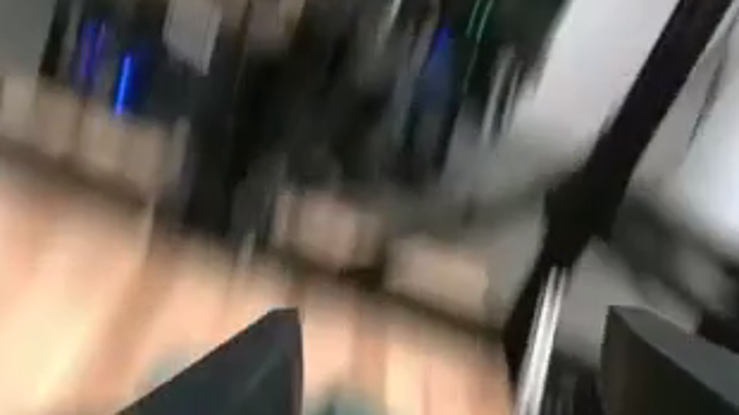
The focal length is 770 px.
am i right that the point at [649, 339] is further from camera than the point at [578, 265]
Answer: no
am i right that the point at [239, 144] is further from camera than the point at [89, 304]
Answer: yes
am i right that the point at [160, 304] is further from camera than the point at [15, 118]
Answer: no
